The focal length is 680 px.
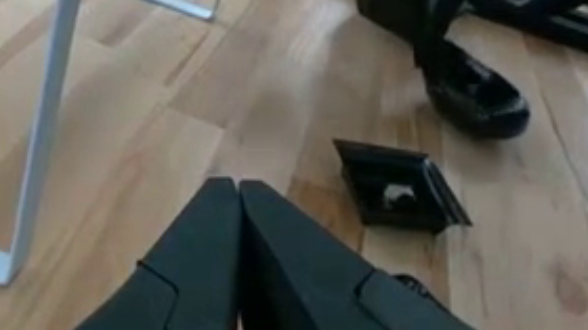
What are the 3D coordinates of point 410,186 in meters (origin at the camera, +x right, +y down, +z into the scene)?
(0.062, 0.011, 0.395)

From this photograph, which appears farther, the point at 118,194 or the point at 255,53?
the point at 255,53

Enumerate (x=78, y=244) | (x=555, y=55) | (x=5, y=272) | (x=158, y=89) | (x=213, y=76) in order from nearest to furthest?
(x=5, y=272) < (x=78, y=244) < (x=158, y=89) < (x=213, y=76) < (x=555, y=55)

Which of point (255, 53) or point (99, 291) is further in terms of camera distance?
point (255, 53)

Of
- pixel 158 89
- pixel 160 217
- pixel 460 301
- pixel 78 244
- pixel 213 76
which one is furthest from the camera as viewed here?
pixel 213 76

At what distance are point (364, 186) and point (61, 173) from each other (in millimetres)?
161

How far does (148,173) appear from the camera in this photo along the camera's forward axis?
13.30 inches

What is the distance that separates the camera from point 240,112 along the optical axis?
16.36 inches

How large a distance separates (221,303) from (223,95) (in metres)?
0.365

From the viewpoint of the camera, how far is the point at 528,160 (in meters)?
0.488

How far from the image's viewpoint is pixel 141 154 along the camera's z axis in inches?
13.75

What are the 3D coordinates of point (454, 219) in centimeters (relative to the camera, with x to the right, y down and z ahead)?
(8.2, 2.8, 37.8)

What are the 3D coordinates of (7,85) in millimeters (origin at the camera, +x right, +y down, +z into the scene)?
(-159, -43, 356)

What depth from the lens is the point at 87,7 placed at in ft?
1.518

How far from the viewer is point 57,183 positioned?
0.309 meters

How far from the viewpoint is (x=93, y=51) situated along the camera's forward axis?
0.417 metres

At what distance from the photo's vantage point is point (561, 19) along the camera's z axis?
72.3 cm

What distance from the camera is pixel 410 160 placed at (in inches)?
15.93

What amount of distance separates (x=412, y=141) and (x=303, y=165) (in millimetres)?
97

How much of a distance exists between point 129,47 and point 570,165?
31.1cm

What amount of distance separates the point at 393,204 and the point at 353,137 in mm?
76

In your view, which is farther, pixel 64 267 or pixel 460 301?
pixel 460 301
